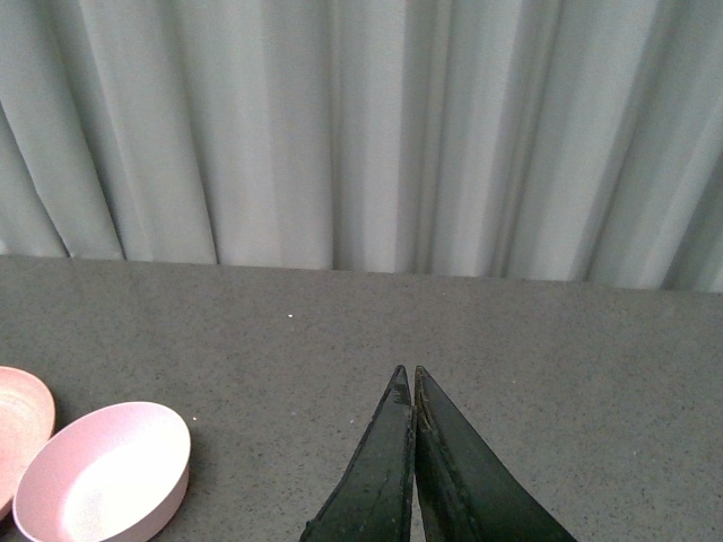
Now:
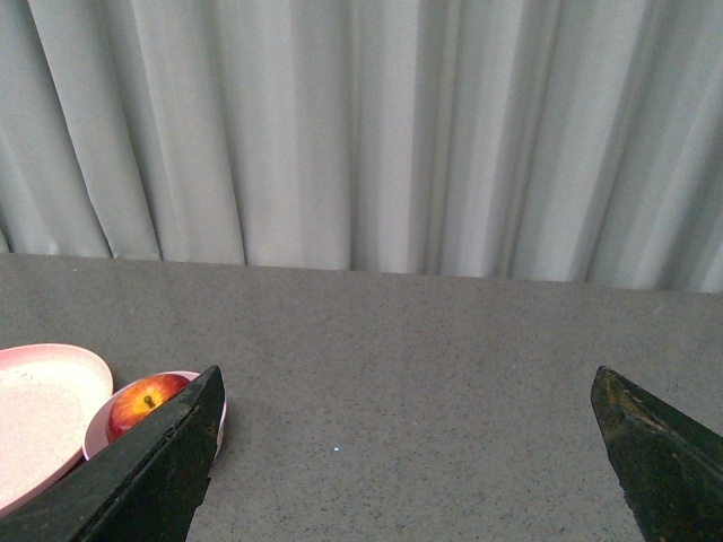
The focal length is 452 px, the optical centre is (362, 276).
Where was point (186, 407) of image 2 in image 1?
on the gripper
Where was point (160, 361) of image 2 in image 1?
[116, 382]
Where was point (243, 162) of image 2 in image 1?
[211, 151]
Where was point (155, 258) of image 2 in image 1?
[117, 257]
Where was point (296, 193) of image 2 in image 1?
[271, 186]
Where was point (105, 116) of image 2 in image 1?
[49, 99]
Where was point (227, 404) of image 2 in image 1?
[191, 435]
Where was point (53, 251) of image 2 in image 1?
[2, 250]
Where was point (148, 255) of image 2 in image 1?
[109, 254]
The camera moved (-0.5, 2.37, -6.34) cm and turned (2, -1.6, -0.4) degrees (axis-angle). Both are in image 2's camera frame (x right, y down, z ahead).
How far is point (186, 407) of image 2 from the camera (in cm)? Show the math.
In image 1: it moves with the camera, so can't triangulate
Depth by eye ≈ 8.3 cm
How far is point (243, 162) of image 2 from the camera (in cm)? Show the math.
In image 1: (211, 151)
Lens distortion: small
Without the rotation = (211, 151) rotated by (-2, 1.6, 0.4) degrees = (227, 168)
Disparity in x = 227 - 243 = -16 px
Pixels from centre = 227 - 362 = -135 px
Depth = (focal length · move right - pixels from centre · move ahead) / disparity = (452 · (-0.5) - (-135) · (-6.34)) / (-16) = (-226 - 855.9) / (-16) = -1081.9 / (-16) = 67.6 cm
